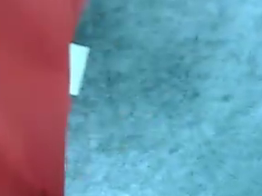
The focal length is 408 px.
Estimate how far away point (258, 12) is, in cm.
13.4
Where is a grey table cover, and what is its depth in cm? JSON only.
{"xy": [226, 87], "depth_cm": 14.7}
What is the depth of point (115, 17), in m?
0.120
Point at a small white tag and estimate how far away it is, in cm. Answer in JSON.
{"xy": [76, 68], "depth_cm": 12.4}
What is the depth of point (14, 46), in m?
0.108
